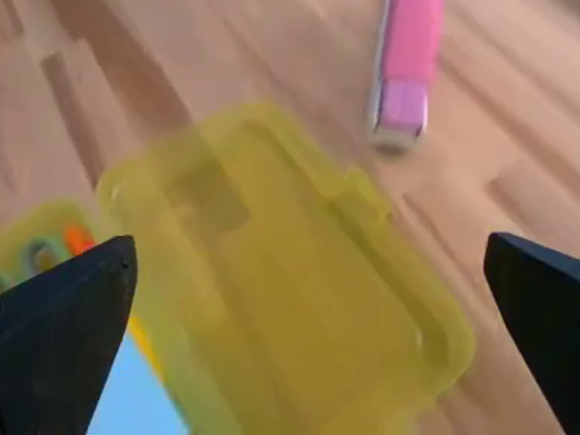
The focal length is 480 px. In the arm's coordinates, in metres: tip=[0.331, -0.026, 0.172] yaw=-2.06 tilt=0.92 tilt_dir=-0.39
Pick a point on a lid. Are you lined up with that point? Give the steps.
Lid: pixel (293, 245)
Spot straight below the gripper: (334, 376)
Error right in the picture ≈ -0.021 m
Error up in the picture ≈ 0.078 m
Picture right, in the arm's axes = (cos(yaw), sin(yaw)) = (cos(-2.06), sin(-2.06)) = (-0.470, -0.883)
Picture up, in the arm's axes = (-sin(yaw), cos(yaw)) = (0.883, -0.470)
Move = error right × picture right + error up × picture up = -0.021 × (-0.470, -0.883) + 0.078 × (0.883, -0.470) = (0.079, -0.018) m
Target = tip + move = (0.331, -0.026) + (0.079, -0.018) = (0.410, -0.044) m
Length of the move = √(0.079² + (-0.018)²) = 0.081 m
Lined up (within 0.02 m)? 0.081 ≥ 0.02, so no
